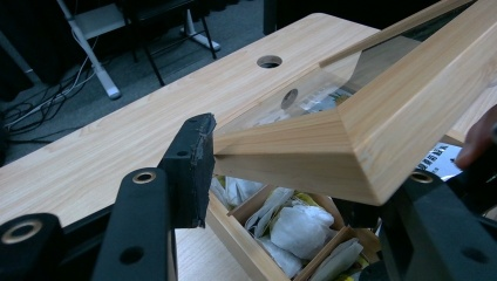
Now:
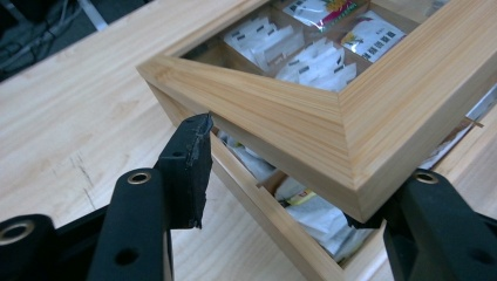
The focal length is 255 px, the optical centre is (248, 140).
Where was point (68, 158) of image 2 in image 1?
hidden
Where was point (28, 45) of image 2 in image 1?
[40, 105]
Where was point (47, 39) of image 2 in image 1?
[58, 100]
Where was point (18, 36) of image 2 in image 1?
[31, 97]
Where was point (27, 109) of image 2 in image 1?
[46, 183]
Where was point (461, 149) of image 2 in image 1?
hidden
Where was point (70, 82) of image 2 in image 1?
[91, 157]
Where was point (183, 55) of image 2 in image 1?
hidden
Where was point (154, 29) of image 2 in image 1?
[173, 108]
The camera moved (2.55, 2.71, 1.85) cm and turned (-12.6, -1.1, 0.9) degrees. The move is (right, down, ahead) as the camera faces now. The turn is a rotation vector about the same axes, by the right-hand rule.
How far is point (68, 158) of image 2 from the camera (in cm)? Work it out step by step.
In image 1: hidden, so can't triangulate
Depth by eye ≈ 28.5 cm
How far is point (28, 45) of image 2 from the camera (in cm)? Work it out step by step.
In image 1: (40, 105)
Lens distortion: small
With the camera's turn undone = (40, 105) rotated by (12.6, 1.1, -0.9) degrees = (36, 50)
Shift in x = 36 - 28 = 8 px, too small to triangulate
Depth by eye ≈ 152.7 cm
